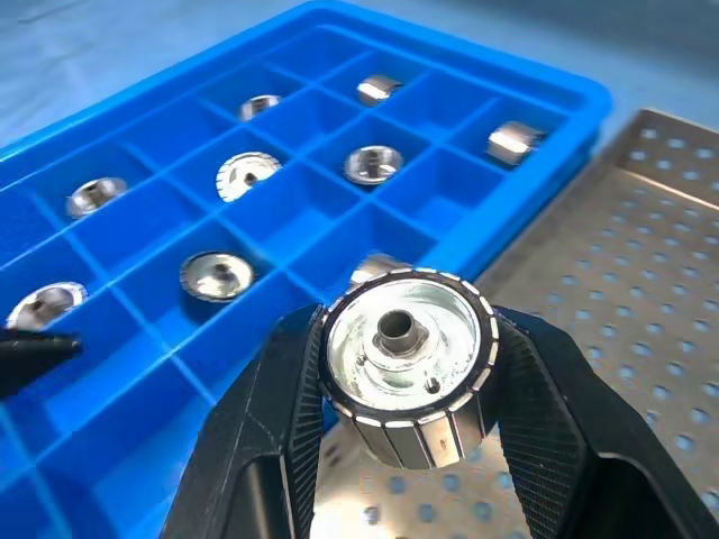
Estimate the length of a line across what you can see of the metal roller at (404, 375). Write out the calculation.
Real size: about 4.0 cm
Opposite edges: (390, 464), (422, 268)
Size in pixels = sqrt((422 - 390)^2 + (464 - 268)^2) = 199 px
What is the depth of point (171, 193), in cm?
25.0
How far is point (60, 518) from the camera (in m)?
0.147
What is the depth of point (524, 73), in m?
0.253
